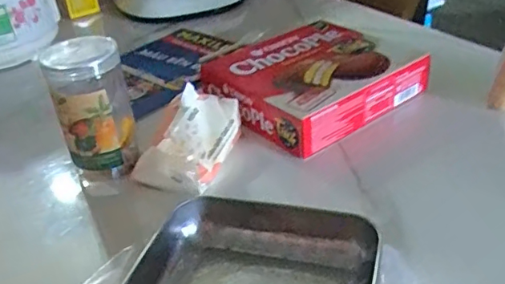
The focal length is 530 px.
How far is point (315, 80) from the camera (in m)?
0.723
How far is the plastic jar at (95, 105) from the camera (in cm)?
62.7
